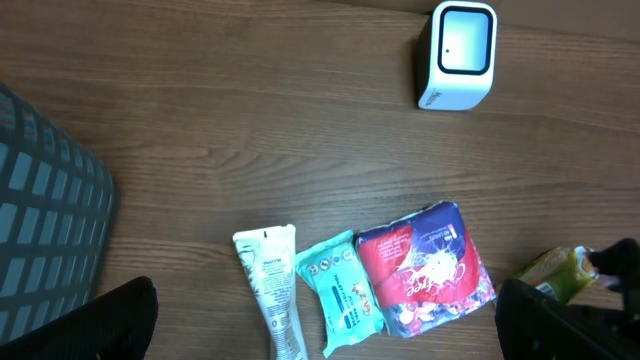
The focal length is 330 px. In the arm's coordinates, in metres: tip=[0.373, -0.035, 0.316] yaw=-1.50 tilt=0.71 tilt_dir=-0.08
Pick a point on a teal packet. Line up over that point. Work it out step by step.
Teal packet: pixel (330, 268)
Going straight down, the gripper lands at: (288, 270)
Error right in the picture ≈ 0.050 m
Error up in the picture ≈ 0.002 m
Picture right, in the arm's axes = (cos(yaw), sin(yaw)) = (cos(-1.50), sin(-1.50)) = (0.071, -0.997)
Picture up, in the arm's axes = (-sin(yaw), cos(yaw)) = (0.997, 0.071)
Move = error right × picture right + error up × picture up = 0.050 × (0.071, -0.997) + 0.002 × (0.997, 0.071) = (0.006, -0.050) m
Target = tip + move = (0.373, -0.035) + (0.006, -0.050) = (0.379, -0.085) m
Length of the move = √(0.006² + (-0.050)²) = 0.050 m
Lined up before moving (within 0.02 m)? 0.050 ≥ 0.02, so no
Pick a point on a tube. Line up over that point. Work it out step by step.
Tube: pixel (265, 245)
Going straight down, the gripper lands at: (288, 270)
Error right in the picture ≈ -0.027 m
Error up in the picture ≈ 0.028 m
Picture right, in the arm's axes = (cos(yaw), sin(yaw)) = (cos(-1.50), sin(-1.50)) = (0.071, -0.997)
Picture up, in the arm's axes = (-sin(yaw), cos(yaw)) = (0.997, 0.071)
Move = error right × picture right + error up × picture up = -0.027 × (0.071, -0.997) + 0.028 × (0.997, 0.071) = (0.026, 0.029) m
Target = tip + move = (0.373, -0.035) + (0.026, 0.029) = (0.399, -0.006) m
Length of the move = √(0.026² + 0.029²) = 0.039 m
Lined up before moving (within 0.02 m)? 0.039 ≥ 0.02, so no
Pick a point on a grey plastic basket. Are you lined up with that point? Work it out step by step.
Grey plastic basket: pixel (58, 194)
Going straight down, the gripper lands at: (288, 270)
Error right in the picture ≈ -0.204 m
Error up in the picture ≈ 0.065 m
Picture right, in the arm's axes = (cos(yaw), sin(yaw)) = (cos(-1.50), sin(-1.50)) = (0.071, -0.997)
Picture up, in the arm's axes = (-sin(yaw), cos(yaw)) = (0.997, 0.071)
Move = error right × picture right + error up × picture up = -0.204 × (0.071, -0.997) + 0.065 × (0.997, 0.071) = (0.050, 0.208) m
Target = tip + move = (0.373, -0.035) + (0.050, 0.208) = (0.423, 0.173) m
Length of the move = √(0.050² + 0.208²) = 0.214 m
Lined up (within 0.02 m)? 0.214 ≥ 0.02, so no
